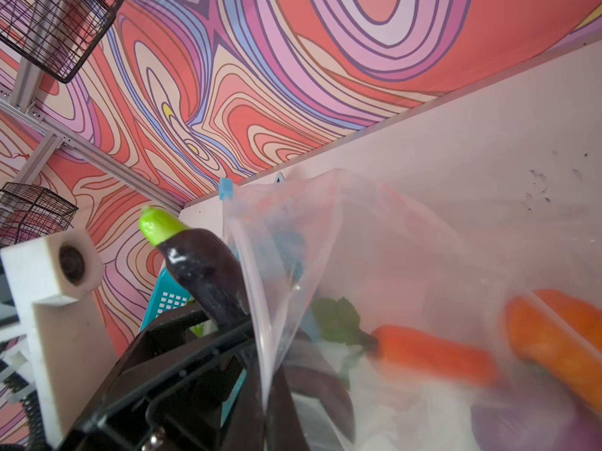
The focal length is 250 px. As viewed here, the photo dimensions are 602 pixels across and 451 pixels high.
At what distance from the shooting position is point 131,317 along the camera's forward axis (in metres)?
0.682

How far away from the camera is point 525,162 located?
33.0cm

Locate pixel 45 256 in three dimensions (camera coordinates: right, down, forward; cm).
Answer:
(-11.3, 1.3, 9.7)

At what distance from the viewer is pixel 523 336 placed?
23.4 centimetres

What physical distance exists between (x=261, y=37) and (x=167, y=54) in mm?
184

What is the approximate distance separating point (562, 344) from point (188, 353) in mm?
265

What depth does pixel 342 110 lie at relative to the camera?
1.630 feet

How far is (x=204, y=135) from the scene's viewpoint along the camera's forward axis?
1.907 feet

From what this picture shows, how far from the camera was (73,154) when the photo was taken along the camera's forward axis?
2.015ft

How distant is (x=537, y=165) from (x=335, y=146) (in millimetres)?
305

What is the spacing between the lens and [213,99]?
502 millimetres

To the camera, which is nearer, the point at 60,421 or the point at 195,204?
the point at 60,421

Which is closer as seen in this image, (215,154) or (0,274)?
(0,274)

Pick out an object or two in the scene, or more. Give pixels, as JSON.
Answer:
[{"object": "carrot", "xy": [427, 351]}]

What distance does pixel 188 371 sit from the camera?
0.108 m

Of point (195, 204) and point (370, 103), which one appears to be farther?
point (195, 204)

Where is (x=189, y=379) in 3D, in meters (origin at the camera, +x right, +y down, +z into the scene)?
(-0.049, 0.063, 0.105)

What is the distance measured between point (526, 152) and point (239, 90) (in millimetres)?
441
